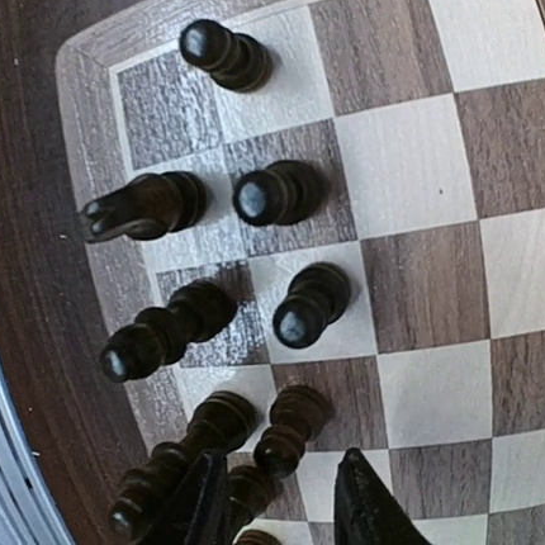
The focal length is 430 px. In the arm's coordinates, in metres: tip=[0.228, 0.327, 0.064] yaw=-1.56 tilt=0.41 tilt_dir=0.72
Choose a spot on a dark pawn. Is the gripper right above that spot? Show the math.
Dark pawn: pixel (226, 53)
Where the gripper would land: (281, 468)
Gap right in the image: about -0.010 m
Gap up in the image: about 0.093 m
Image right, in the arm's axes = (cos(yaw), sin(yaw)) = (cos(-1.56), sin(-1.56)) = (0.011, -1.000)
Image up, in the arm's axes = (-sin(yaw), cos(yaw)) = (1.000, 0.011)
Move = gap right * image right + gap up * image up = -0.010 * (0.011, -1.000) + 0.093 * (1.000, 0.011) = (0.093, 0.011) m
New position = tip + move = (0.228, 0.327) + (0.093, 0.011) = (0.321, 0.338) m
Distance to move = sqrt(0.093^2 + 0.011^2) = 0.094 m
Lined up (within 0.02 m)? 0.094 >= 0.02, so no
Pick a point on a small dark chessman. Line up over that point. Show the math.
Small dark chessman: pixel (283, 193)
Where the gripper would land: (281, 468)
Gap right in the image: about 0.002 m
Gap up in the image: about 0.064 m
Image right, in the arm's axes = (cos(yaw), sin(yaw)) = (cos(-1.56), sin(-1.56)) = (0.011, -1.000)
Image up, in the arm's axes = (-sin(yaw), cos(yaw)) = (1.000, 0.011)
Move = gap right * image right + gap up * image up = 0.002 * (0.011, -1.000) + 0.064 * (1.000, 0.011) = (0.064, -0.001) m
New position = tip + move = (0.228, 0.327) + (0.064, -0.001) = (0.292, 0.326) m
Distance to move = sqrt(0.064^2 + (-0.001)^2) = 0.064 m
Lined up before the move (within 0.02 m)? 0.064 >= 0.02, so no
